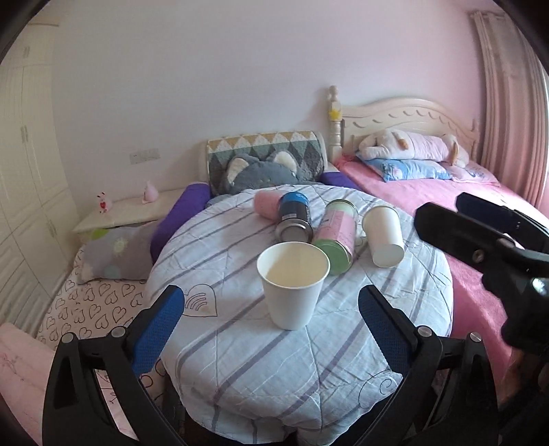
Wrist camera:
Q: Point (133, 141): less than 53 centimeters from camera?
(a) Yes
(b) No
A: b
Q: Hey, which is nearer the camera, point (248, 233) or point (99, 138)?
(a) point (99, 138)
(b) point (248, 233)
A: b
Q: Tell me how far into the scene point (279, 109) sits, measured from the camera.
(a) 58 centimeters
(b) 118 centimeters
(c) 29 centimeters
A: b
